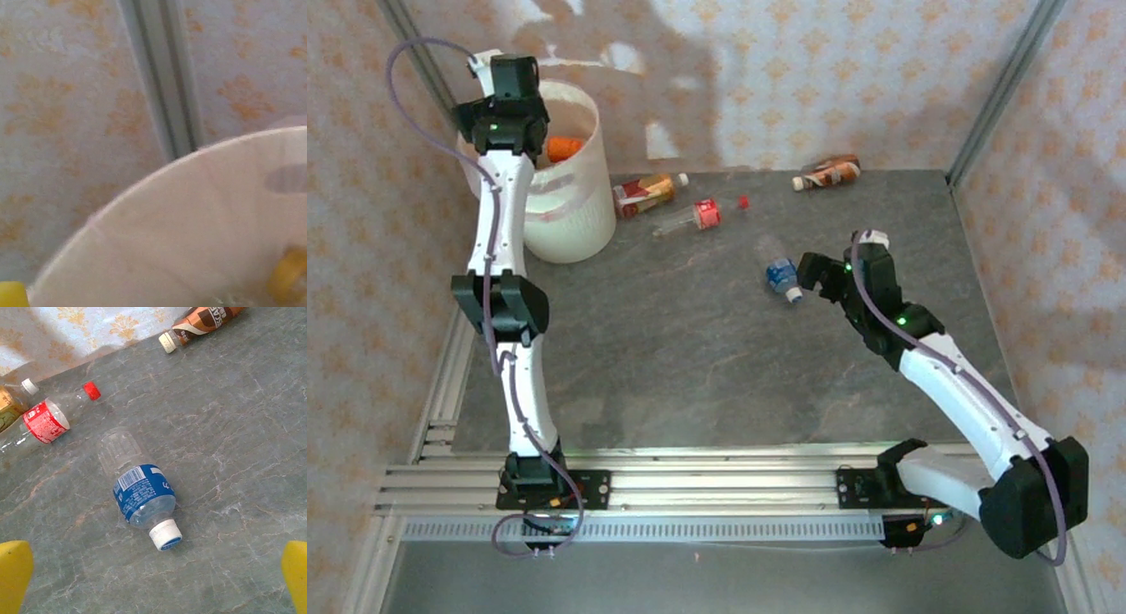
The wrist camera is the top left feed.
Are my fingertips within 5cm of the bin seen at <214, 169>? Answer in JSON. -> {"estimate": false}
